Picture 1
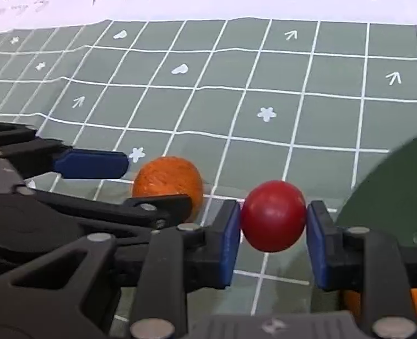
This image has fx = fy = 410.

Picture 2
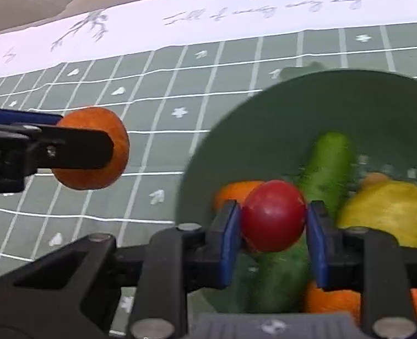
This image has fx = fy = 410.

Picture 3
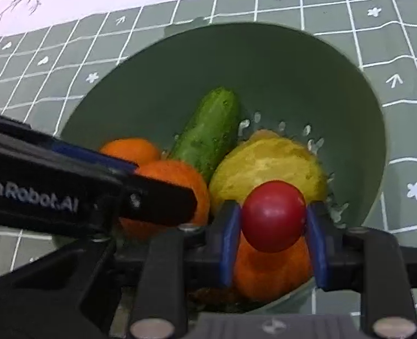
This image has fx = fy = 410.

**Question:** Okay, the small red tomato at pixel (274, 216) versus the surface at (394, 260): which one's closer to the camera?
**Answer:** In the depth comparison of the small red tomato at pixel (274, 216) and the surface at (394, 260), the closer one is the surface at (394, 260).

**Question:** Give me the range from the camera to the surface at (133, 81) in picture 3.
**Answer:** From the lens, the surface at (133, 81) in picture 3 is about 28.7 cm away.

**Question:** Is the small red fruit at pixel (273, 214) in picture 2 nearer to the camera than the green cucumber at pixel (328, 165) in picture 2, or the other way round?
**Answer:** Between the green cucumber at pixel (328, 165) in picture 2 and the small red fruit at pixel (273, 214) in picture 2, the lens is nearest to the small red fruit.

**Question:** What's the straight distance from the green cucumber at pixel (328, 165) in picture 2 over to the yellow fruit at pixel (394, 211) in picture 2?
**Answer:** The yellow fruit at pixel (394, 211) in picture 2 lies at a distance from the green cucumber at pixel (328, 165) in picture 2 of about 6.3 cm.

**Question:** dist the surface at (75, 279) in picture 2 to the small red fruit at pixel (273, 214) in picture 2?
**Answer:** The segment joining the surface at (75, 279) in picture 2 and the small red fruit at pixel (273, 214) in picture 2 has a length of 8.2 cm.

